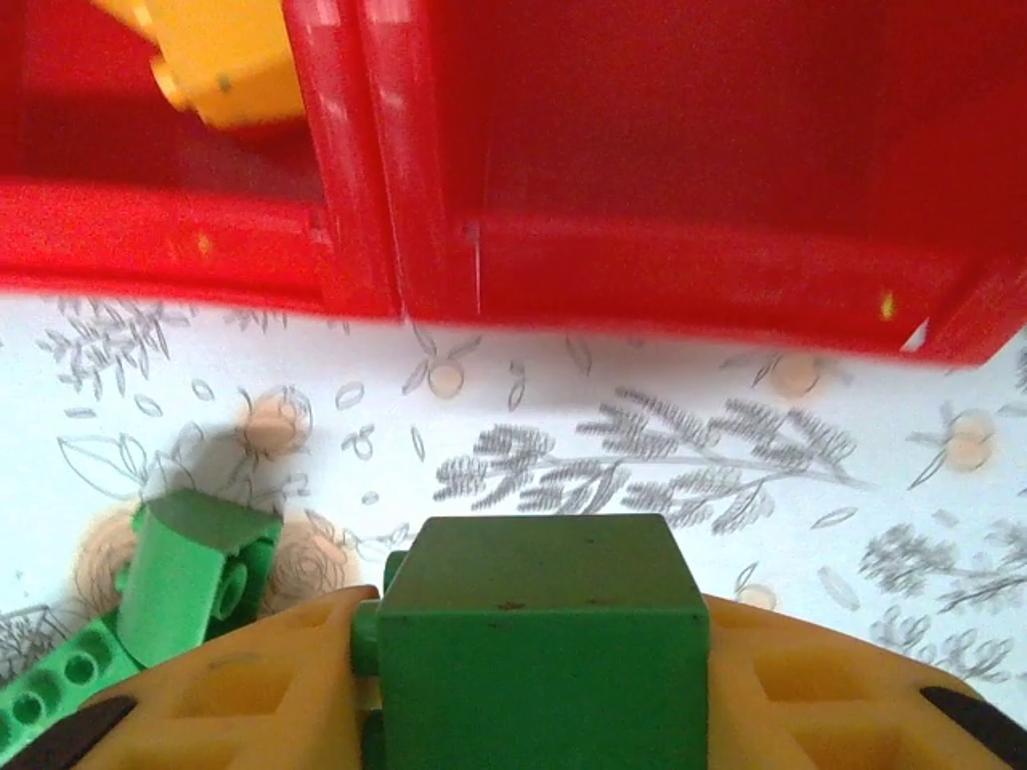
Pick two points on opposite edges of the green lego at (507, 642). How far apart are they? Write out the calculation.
Real size ≈ 4.3 cm
Opposite edges: (353, 642), (708, 642)
Apparent size = 708 - 353 = 355 px
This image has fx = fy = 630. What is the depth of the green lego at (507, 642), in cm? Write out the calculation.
Distance = focal length * real size / apparent size = 630 * 4.3 / 355 = 7.6 cm
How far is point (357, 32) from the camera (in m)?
0.09
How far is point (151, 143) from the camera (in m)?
0.16
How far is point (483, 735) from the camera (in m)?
0.07
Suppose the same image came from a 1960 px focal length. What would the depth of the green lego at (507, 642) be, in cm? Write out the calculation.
Distance = focal length * real size / apparent size = 1960 * 4.3 / 355 = 23.7 cm
